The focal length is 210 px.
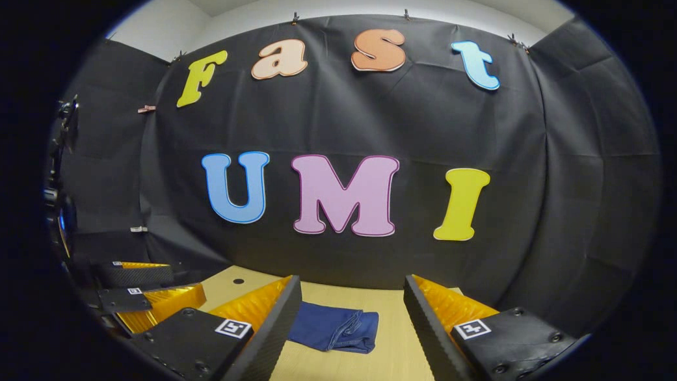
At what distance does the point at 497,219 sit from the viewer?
0.62 metres

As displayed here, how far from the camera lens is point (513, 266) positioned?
0.63 m

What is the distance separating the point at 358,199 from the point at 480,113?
56.4cm

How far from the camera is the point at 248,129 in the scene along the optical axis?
71.0cm

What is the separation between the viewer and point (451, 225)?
2.181 ft

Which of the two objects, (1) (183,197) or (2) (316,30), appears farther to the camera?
(1) (183,197)

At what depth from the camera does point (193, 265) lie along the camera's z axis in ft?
2.79

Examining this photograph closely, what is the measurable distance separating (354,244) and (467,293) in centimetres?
61.0

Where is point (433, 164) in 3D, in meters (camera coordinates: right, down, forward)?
(0.313, -0.098, 0.634)

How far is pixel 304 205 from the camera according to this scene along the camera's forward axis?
2.421ft

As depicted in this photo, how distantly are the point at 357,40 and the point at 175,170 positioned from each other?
1026 mm

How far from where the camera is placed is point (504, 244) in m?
0.62

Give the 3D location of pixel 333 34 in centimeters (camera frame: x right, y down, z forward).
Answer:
(-3.1, -67.2, 58.1)

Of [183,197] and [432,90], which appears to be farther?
[183,197]

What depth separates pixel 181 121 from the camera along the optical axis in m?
0.74

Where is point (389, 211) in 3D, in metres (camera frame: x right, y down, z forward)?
(0.173, 0.083, 0.695)

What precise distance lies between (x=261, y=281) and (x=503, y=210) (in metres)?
1.05

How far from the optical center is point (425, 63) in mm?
561

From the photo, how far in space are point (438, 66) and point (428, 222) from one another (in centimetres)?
64.1

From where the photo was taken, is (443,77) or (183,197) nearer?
(443,77)

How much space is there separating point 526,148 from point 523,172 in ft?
0.35
